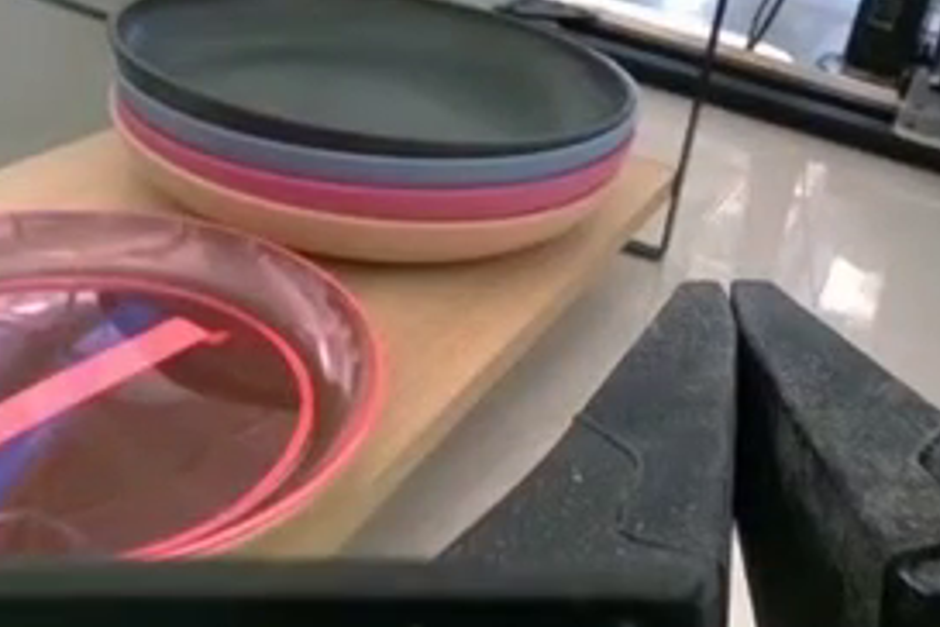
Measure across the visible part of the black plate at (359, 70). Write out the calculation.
Physical size ≈ 20.9 cm
Edge pixels: (116, 42), (633, 100)
Apparent size = √((633 - 116)² + (100 - 42)²) = 520 px
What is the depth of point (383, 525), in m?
0.34
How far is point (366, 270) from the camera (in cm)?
40.7
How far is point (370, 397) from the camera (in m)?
0.31
